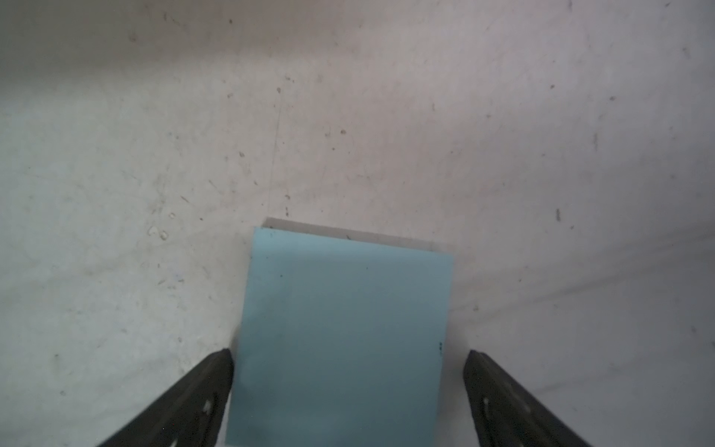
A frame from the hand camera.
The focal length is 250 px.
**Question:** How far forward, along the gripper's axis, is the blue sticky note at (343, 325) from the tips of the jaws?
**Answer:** approx. 7 mm

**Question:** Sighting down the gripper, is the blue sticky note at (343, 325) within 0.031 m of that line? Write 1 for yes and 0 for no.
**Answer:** 1

